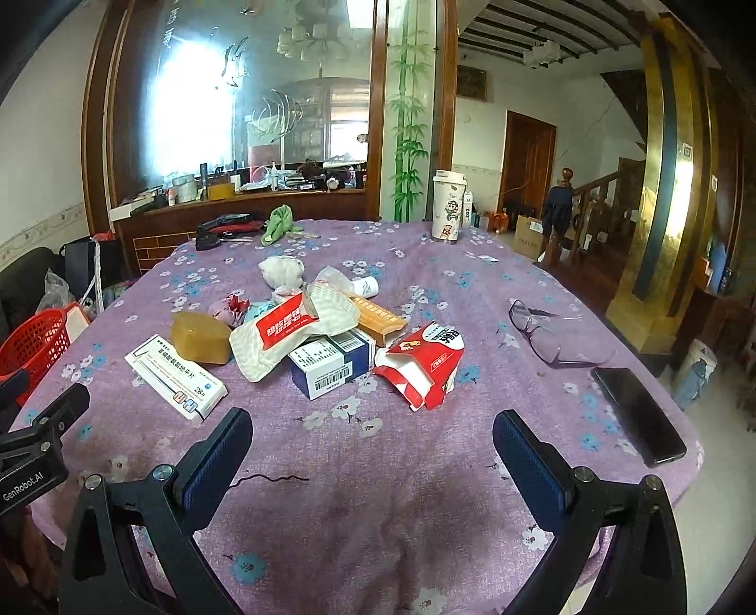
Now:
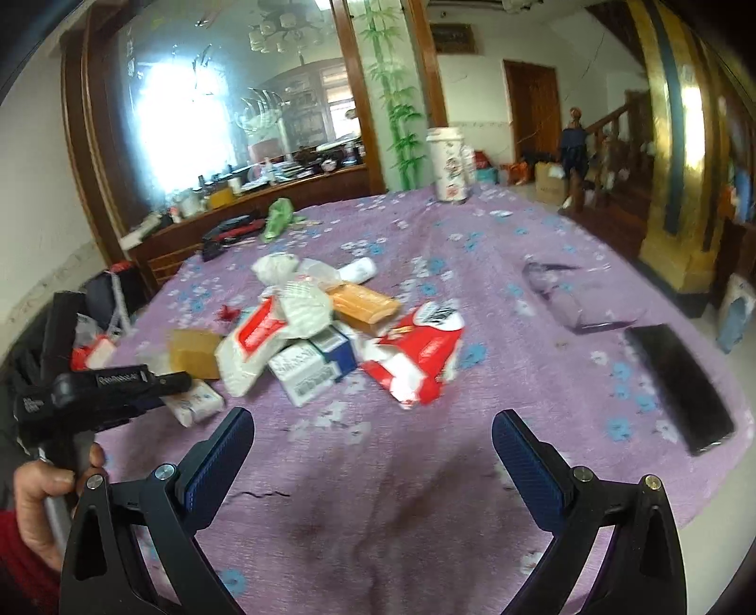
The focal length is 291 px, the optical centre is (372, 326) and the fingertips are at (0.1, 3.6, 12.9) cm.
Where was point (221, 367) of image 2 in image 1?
[236, 353]
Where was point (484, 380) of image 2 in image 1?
[479, 394]
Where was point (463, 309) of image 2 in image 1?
[459, 335]
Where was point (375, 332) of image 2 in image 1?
[384, 343]
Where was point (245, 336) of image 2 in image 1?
[267, 326]
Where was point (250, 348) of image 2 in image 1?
[272, 338]
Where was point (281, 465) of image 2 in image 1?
[298, 451]
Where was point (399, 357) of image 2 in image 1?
[411, 365]
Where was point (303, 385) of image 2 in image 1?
[323, 379]
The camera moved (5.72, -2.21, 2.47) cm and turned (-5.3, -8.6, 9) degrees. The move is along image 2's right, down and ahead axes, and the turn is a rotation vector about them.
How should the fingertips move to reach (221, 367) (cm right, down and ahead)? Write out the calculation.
Same point in image 1: (236, 353)
Lens distortion: too large to triangulate
Depth ≈ 25.3 cm
Right of the camera ≈ -14.7 cm
Down from the camera ≈ 4.0 cm
From the fingertips = (right, down, depth) − fingertips = (-14.7, 4.0, 25.3) − (0.1, 3.6, 12.9) = (-14.8, 0.4, 12.4) cm
Is that point where the fingertips would close? no
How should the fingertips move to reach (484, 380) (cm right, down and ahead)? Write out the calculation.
Same point in image 1: (479, 394)
Lens distortion: small
Corrected for the turn = (479, 394) rotated by (5.3, 8.6, -9) degrees = (538, 348)
Parallax in x = 538 − 484 = 54 px
Pixels from centre = 538 − 372 = 166 px
Depth = (focal length × move right − pixels from centre × move ahead) / parallax = (291 × 5.72 − 166 × 2.47) / 54 = (1664.52 − 410.02) / 54 = 1254.5 / 54 = 23.2 cm
Right of the camera ≈ 9.5 cm
Down from the camera ≈ 4.6 cm
From the fingertips = (right, down, depth) − fingertips = (9.5, 4.6, 23.2) − (0.1, 3.6, 12.9) = (9.4, 1.0, 10.3) cm
Is that point where the fingertips would close? no
